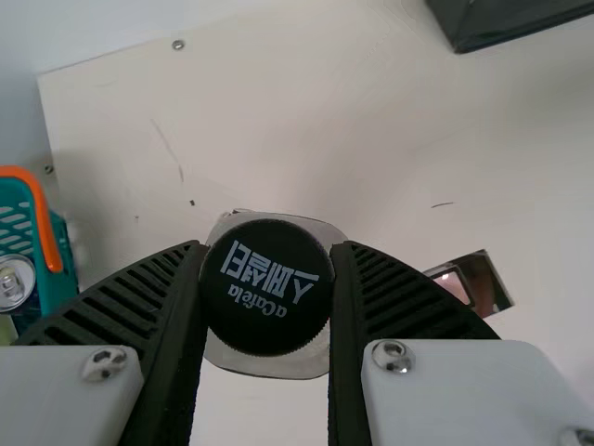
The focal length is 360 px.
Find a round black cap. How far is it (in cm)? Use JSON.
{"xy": [266, 271], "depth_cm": 10.3}
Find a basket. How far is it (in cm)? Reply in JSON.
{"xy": [33, 232], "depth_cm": 30.5}
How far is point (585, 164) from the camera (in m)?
0.398
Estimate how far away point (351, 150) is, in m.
0.403
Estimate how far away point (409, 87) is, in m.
0.431
